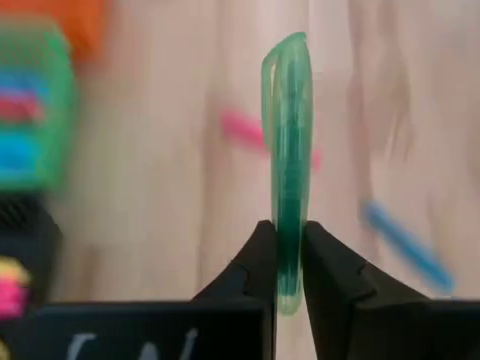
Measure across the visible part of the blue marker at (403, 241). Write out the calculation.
True span ≈ 9.1 cm
Endpoints: (366, 204), (452, 289)
Apparent span = √((452 - 366)² + (289 - 204)²) = 121 px
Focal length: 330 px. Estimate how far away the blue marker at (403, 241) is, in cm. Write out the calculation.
Distance from the camera = focal length × true span / apparent span = 330 × 9.1 / 121 = 24.8 cm
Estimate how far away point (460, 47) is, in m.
0.32
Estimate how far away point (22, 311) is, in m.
0.18
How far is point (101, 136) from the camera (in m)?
0.26
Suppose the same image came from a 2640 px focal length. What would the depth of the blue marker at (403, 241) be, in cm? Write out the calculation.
Distance from the camera = focal length × true span / apparent span = 2640 × 9.1 / 121 = 198.5 cm
